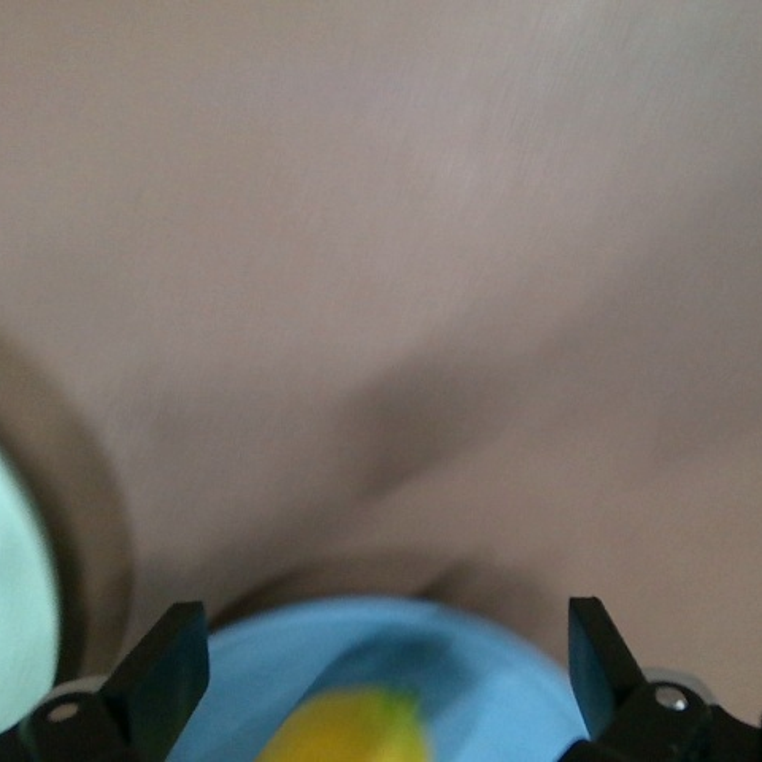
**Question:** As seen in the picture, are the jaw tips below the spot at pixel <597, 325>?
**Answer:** yes

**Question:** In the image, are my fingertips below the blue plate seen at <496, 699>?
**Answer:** no

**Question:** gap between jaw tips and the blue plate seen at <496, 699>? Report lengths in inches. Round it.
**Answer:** around 4 inches

